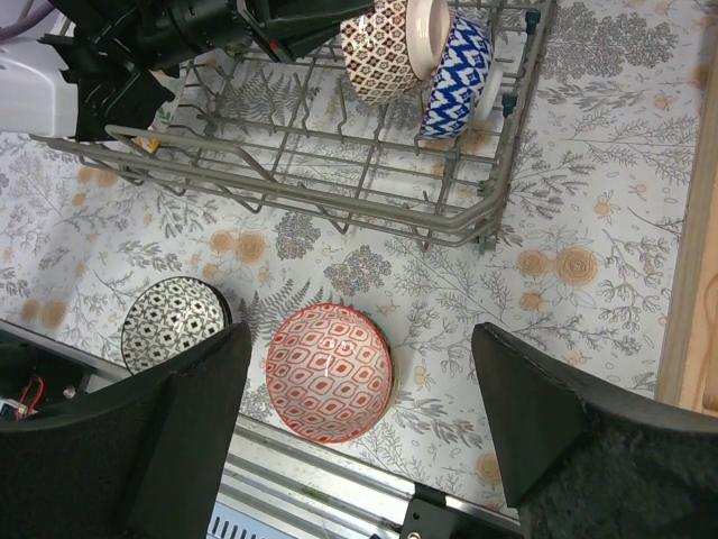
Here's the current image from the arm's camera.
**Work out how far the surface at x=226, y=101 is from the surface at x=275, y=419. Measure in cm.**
41.3 centimetres.

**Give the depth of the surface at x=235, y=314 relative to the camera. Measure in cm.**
50.8 centimetres.

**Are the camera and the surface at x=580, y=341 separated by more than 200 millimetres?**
Yes.

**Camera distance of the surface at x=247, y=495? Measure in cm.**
45.2 centimetres.

